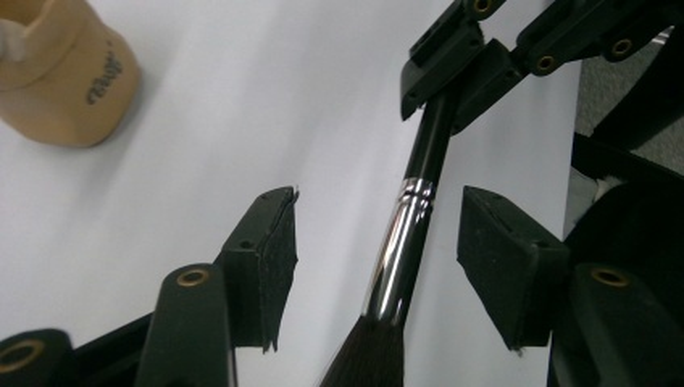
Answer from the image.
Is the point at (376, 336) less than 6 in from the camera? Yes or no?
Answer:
yes
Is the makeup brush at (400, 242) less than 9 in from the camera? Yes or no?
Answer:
yes
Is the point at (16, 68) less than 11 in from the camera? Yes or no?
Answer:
yes
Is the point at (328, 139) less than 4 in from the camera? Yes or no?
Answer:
no
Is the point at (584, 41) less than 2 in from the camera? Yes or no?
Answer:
no
